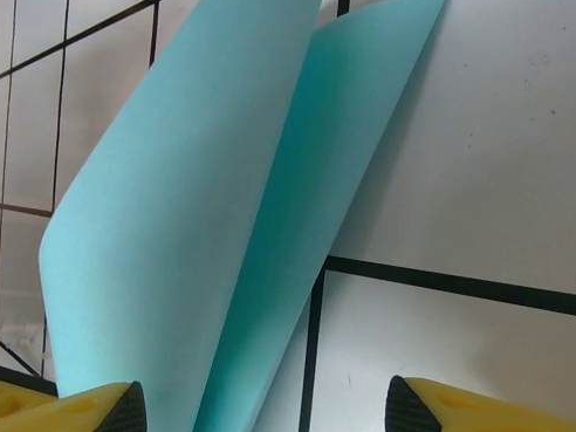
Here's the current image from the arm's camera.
Prompt: Now determine: the spot at (377, 212) or the spot at (527, 372), which is farther from the camera?
A) the spot at (377, 212)
B) the spot at (527, 372)
Response: A

Prompt: How far does the camera sit from the sheet at (199, 242)?
A) 0.16 meters
B) 0.11 meters
C) 0.08 meters
Response: B

Prompt: How far into the scene is the spot at (573, 334), counting from the camera?
A) 0.09 meters
B) 0.17 meters
Response: A

